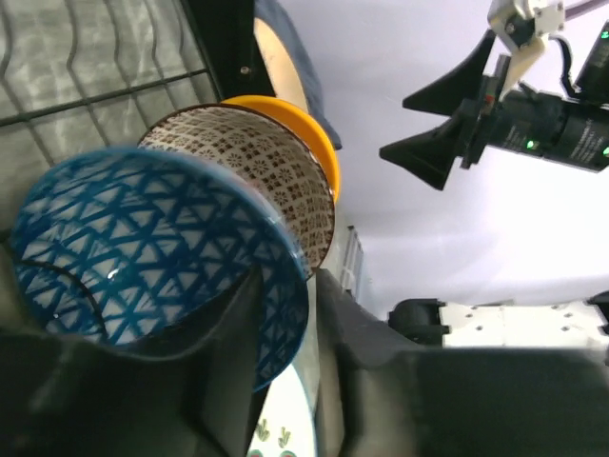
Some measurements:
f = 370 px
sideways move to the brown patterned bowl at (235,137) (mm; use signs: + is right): -34
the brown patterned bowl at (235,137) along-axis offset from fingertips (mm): 93
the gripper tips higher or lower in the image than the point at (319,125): lower
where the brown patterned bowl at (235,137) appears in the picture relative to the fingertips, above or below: above
